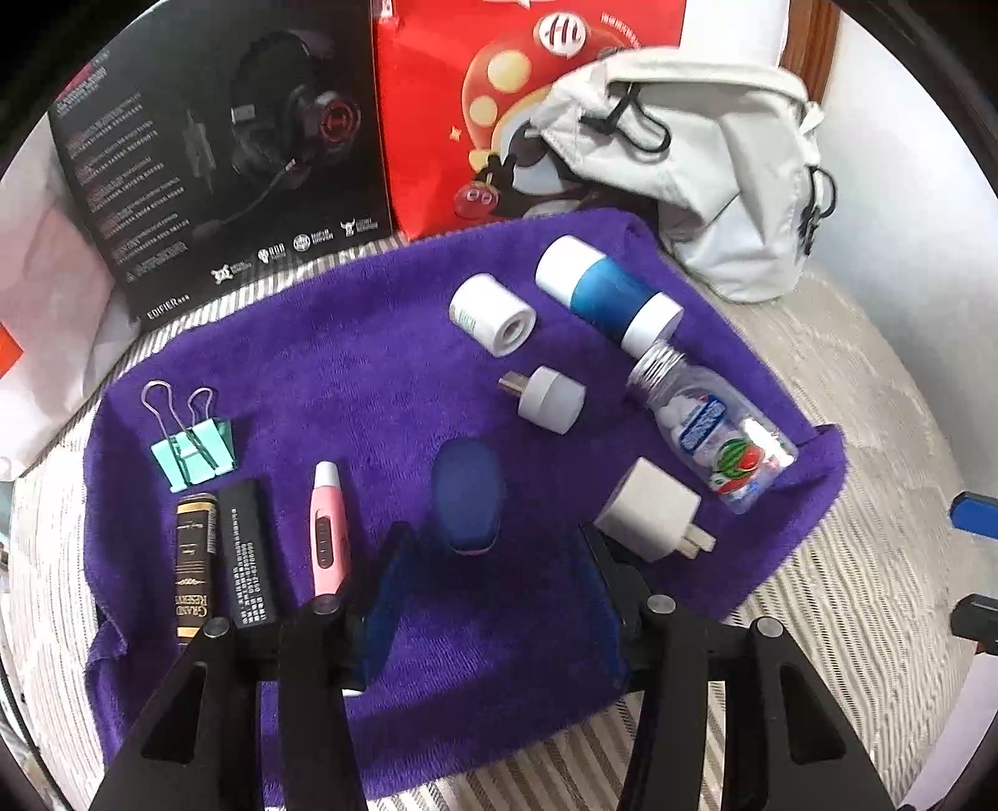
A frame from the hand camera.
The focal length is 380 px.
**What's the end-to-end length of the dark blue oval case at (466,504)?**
3.7 centimetres

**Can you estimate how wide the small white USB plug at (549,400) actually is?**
2.3 centimetres

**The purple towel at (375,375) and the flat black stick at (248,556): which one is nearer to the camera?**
the flat black stick

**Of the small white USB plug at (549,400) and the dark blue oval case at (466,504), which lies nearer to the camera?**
the dark blue oval case

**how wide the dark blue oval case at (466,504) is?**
2.2 centimetres

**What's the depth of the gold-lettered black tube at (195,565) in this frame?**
11.6 centimetres

